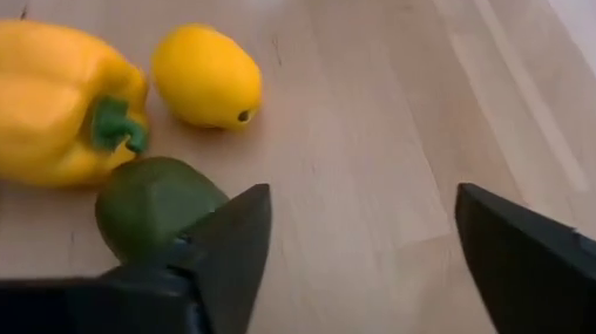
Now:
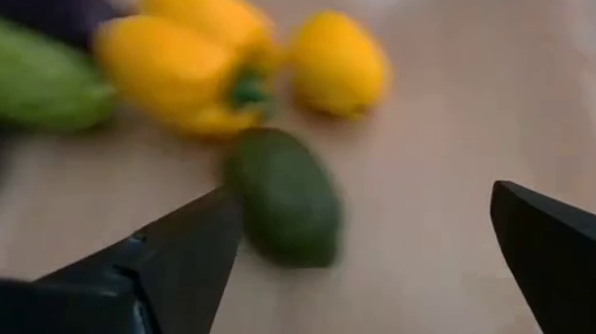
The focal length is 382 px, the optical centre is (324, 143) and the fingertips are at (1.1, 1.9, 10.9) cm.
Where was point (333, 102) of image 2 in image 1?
[212, 116]
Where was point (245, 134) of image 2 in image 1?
[118, 171]
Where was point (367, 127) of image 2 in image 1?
[256, 133]
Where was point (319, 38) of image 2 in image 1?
[179, 54]
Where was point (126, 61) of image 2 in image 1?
out of view
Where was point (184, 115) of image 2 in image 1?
[46, 168]
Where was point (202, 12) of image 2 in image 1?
[34, 55]
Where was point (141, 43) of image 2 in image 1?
out of view
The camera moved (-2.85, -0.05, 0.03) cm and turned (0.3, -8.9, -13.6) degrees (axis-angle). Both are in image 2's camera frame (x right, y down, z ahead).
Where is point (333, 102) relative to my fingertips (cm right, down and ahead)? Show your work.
Same point in image 1: (212, 116)
Lens distortion: small
Without the rotation = (212, 116) rotated by (-0.3, 8.9, 13.6) degrees = (282, 101)
Disparity in x = 282 - 333 = -51 px
Pixels from centre = 282 - 324 = -42 px
Depth = (focal length · move right - pixels from centre · move ahead) / disparity = (382 · (-2.85) - (-42) · 0.03) / (-51) = (-1088.7 - (-1.26)) / (-51) = -1087.44 / (-51) = 21.3 cm
Right of the camera = (x - centre x) · depth / focal length = (333 - 324) · 21.3 / 382 = 0.5 cm
Down from the camera = (y - centre y) · depth / focal length = (102 - 143) · 21.3 / 382 = -2.3 cm
From the fingertips = (right, down, depth) - fingertips = (0.5, -2.3, 21.3) - (1.1, 1.9, 10.9) = (-0.6, -4.2, 10.4) cm
Between the fingers? no
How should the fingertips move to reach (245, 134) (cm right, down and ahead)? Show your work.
Same point in image 1: (118, 171)
Lens distortion: small
Without the rotation = (118, 171) rotated by (-0.3, 8.9, 13.6) degrees = (188, 132)
Disparity in x = 188 - 245 = -57 px
Pixels from centre = 188 - 324 = -136 px
Depth = (focal length · move right - pixels from centre · move ahead) / disparity = (382 · (-2.85) - (-136) · 0.03) / (-57) = (-1088.7 - (-4.08)) / (-57) = -1084.62 / (-57) = 19.0 cm
Right of the camera = (x - centre x) · depth / focal length = (245 - 324) · 19.0 / 382 = -3.9 cm
Down from the camera = (y - centre y) · depth / focal length = (134 - 143) · 19.0 / 382 = -0.4 cm
From the fingertips = (right, down, depth) - fingertips = (-3.9, -0.4, 19.0) - (1.1, 1.9, 10.9) = (-5.0, -2.3, 8.1) cm
Between the fingers? no
